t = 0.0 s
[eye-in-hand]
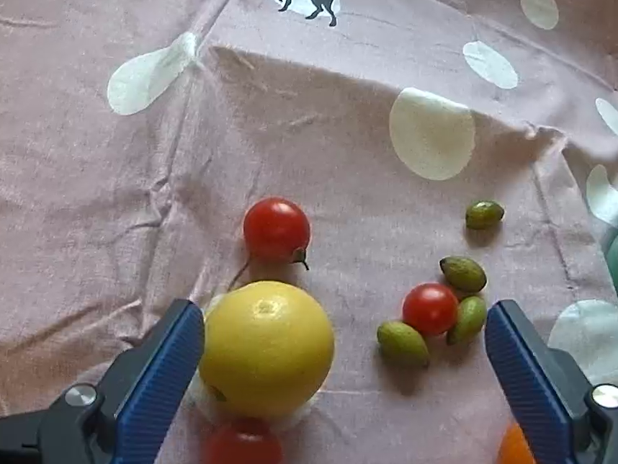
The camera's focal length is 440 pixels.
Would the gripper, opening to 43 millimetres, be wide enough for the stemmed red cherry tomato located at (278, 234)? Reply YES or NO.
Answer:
YES
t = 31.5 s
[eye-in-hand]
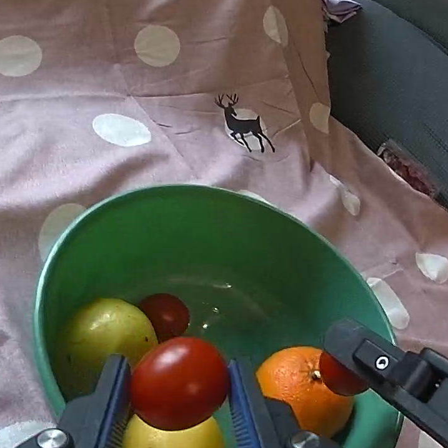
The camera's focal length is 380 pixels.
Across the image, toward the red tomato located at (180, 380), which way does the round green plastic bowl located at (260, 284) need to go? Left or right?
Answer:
left
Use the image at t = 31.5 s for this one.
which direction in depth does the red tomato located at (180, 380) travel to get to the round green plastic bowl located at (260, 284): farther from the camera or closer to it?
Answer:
farther
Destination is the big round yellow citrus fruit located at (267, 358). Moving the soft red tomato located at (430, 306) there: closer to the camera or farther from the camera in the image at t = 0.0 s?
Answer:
closer
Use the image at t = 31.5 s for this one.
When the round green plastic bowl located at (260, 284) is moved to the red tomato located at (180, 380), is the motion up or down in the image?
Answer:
down
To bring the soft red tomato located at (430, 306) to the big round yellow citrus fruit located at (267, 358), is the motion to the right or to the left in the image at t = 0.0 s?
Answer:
left
